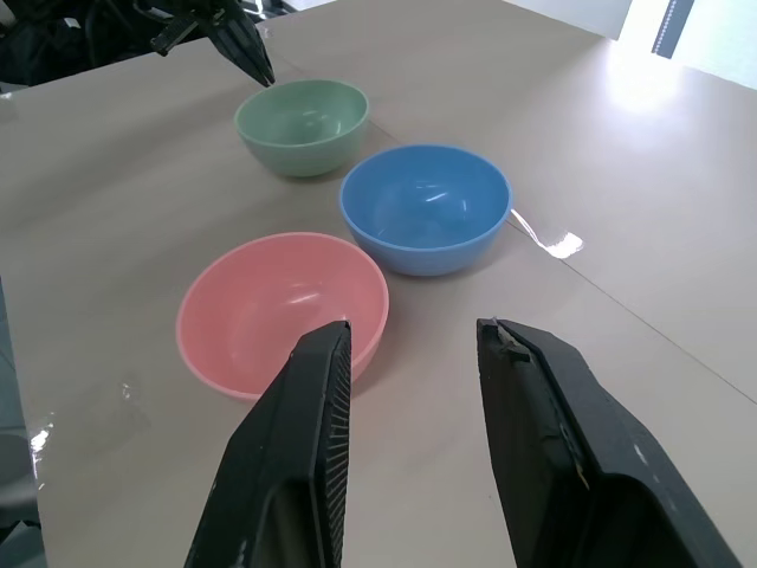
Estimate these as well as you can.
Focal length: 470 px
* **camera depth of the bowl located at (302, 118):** 502 mm.
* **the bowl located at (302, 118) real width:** 120 mm.
